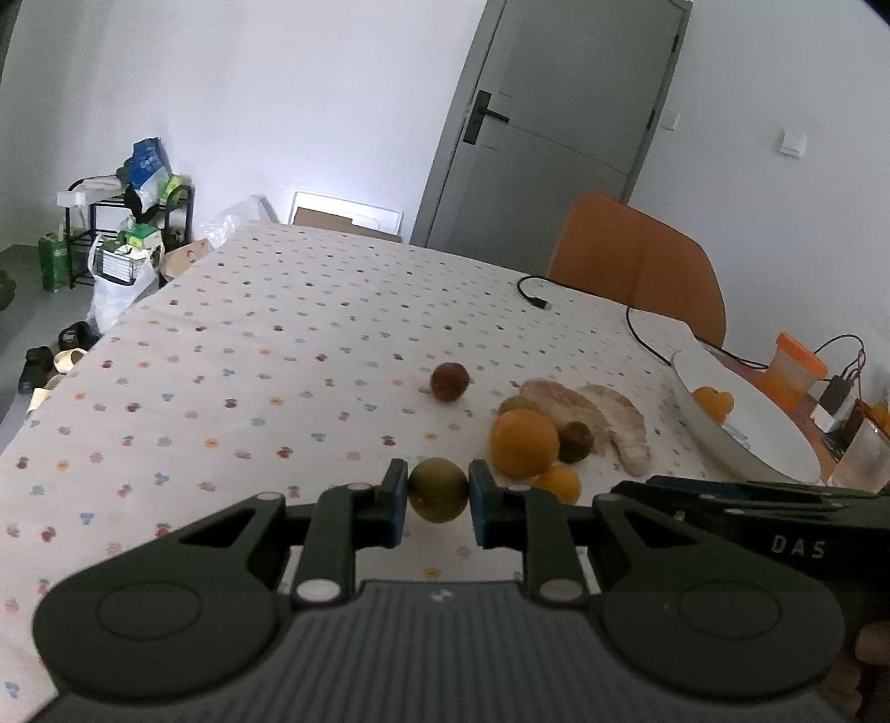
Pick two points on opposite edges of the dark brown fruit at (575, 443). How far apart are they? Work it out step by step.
Physical size: about 2.5 cm
Opposite edges: (575, 421), (576, 462)
Size in the image = sqrt((576 - 575)^2 + (462 - 421)^2) = 41 px
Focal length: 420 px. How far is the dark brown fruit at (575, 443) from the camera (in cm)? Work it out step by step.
Depth = focal length * physical size / size in the image = 420 * 2.5 / 41 = 25.6 cm
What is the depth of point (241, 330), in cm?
25.6
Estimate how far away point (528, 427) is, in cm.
20.8
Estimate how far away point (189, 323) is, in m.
0.24
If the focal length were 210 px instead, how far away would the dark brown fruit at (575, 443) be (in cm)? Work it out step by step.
Depth = focal length * physical size / size in the image = 210 * 2.5 / 41 = 12.8 cm
